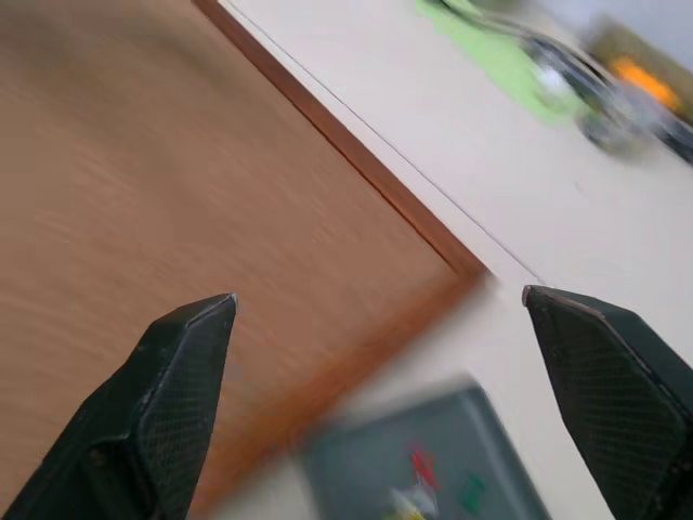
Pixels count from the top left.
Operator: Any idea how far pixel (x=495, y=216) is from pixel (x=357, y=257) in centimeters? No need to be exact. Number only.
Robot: 13
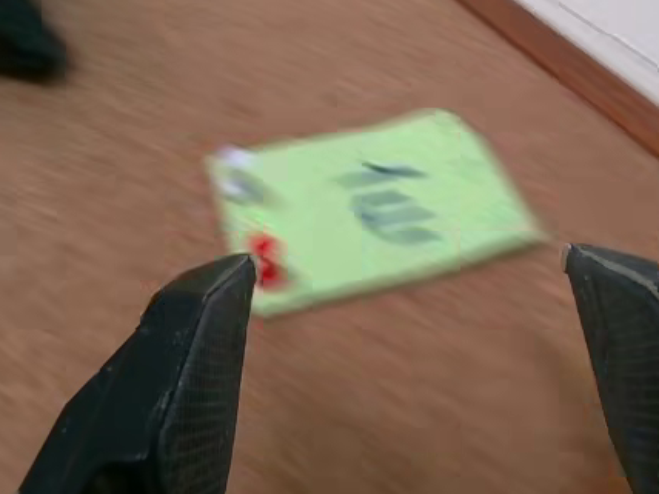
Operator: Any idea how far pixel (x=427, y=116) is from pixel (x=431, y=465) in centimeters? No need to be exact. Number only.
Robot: 10
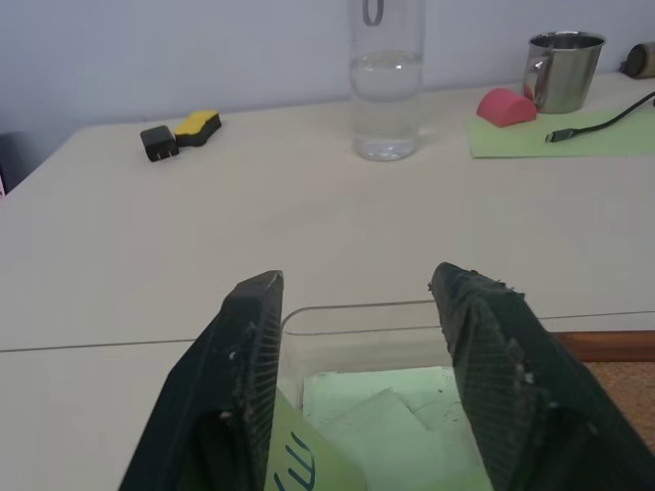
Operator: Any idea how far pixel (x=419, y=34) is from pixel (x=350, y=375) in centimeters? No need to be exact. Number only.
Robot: 32
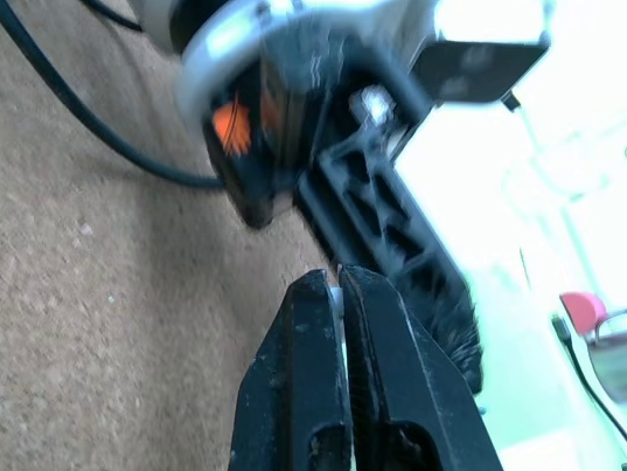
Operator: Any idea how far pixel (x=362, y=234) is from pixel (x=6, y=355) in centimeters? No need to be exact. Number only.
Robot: 11
